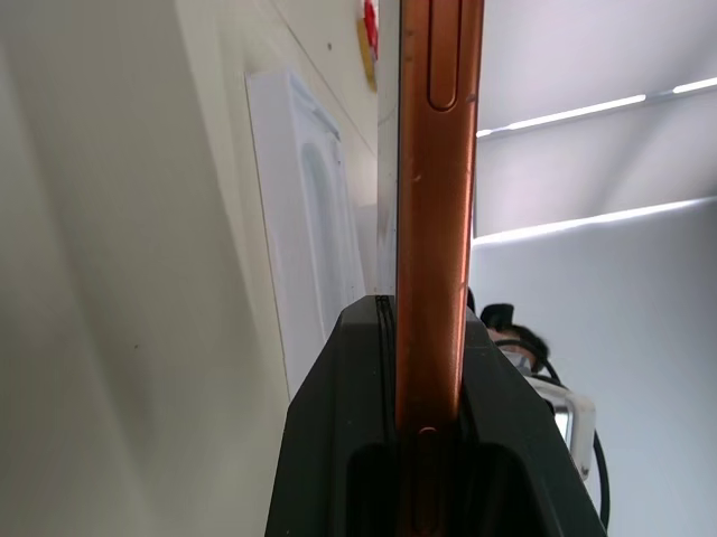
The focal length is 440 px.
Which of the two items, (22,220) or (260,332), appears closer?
(22,220)

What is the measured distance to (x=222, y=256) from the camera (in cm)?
16.0

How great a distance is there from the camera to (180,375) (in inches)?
4.91

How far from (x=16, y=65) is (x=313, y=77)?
266 mm

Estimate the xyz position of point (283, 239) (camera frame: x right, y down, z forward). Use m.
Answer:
(-0.035, -0.016, 0.215)

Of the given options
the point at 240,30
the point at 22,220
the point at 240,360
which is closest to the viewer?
the point at 22,220

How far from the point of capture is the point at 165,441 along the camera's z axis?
114 millimetres

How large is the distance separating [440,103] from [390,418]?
43mm

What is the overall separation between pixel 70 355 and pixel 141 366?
0.02 metres

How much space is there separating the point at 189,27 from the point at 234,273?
0.309 feet

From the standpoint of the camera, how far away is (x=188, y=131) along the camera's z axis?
152mm

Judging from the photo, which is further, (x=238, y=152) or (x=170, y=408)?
(x=238, y=152)

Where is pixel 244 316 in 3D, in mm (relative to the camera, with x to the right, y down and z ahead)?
(-42, 17, 168)

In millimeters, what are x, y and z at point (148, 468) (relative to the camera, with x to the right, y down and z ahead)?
(-50, 47, 106)

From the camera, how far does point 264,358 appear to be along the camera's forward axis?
0.589 ft

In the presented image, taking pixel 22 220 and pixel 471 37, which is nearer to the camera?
pixel 471 37

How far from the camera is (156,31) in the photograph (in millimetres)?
143

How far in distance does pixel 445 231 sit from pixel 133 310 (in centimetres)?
8.7

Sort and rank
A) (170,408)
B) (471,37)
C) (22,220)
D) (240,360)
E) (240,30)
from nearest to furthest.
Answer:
(471,37) < (22,220) < (170,408) < (240,360) < (240,30)

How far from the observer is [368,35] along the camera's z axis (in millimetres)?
595

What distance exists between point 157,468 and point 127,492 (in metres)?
0.01

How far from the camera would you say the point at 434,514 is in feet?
0.21

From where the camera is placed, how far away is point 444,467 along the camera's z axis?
0.06 meters
